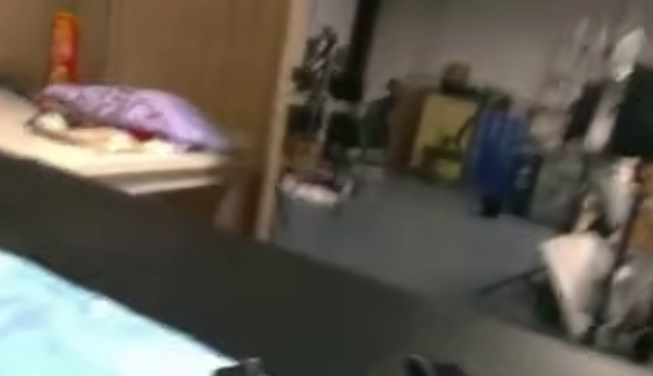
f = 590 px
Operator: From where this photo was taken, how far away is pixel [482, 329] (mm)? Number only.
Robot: 509
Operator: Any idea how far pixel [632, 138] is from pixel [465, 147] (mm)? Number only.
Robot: 4524
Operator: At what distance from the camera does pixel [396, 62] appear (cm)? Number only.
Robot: 685.9
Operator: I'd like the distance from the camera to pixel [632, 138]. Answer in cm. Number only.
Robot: 199.9
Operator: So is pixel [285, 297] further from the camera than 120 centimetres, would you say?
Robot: No
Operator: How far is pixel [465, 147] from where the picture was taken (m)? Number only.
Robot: 6.490
